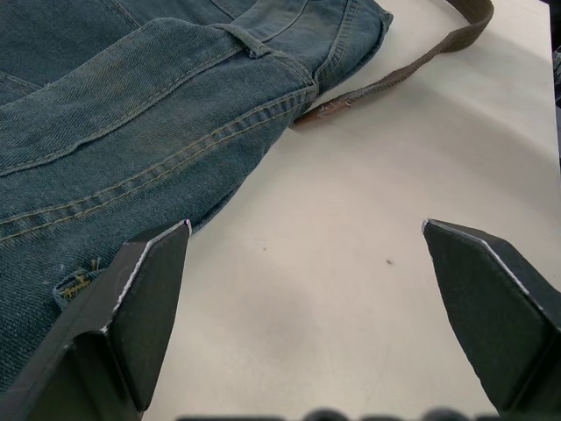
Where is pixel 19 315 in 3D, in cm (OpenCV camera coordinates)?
(-8.8, 3.6, 11.7)

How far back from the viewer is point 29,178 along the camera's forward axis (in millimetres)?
149

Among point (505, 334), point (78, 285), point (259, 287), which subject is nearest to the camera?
point (505, 334)

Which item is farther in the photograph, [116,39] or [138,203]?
[116,39]

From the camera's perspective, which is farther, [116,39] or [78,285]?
[116,39]

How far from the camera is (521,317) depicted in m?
0.06

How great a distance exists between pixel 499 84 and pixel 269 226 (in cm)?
30.7

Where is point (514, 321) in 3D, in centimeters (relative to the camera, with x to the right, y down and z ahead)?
(4.5, 2.1, 6.5)

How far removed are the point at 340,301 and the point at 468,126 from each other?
0.676 ft

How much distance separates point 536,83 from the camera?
1.191 ft

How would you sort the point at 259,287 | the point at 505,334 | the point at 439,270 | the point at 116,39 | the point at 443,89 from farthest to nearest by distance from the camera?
1. the point at 443,89
2. the point at 116,39
3. the point at 259,287
4. the point at 439,270
5. the point at 505,334

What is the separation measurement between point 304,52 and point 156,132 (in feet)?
0.40

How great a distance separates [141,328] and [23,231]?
0.10 m

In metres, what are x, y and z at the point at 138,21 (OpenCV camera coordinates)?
(-0.095, -0.128, 0.234)

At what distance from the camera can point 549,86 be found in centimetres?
36.5

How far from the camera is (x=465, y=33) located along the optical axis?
0.36 meters

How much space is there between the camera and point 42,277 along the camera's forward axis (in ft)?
0.41

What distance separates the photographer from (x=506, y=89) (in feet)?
1.12

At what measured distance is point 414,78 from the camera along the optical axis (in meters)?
0.31

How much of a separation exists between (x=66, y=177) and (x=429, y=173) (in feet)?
0.72

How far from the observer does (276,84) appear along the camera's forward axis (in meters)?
0.21

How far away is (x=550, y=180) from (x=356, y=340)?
0.734 ft

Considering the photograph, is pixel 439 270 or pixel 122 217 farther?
pixel 122 217
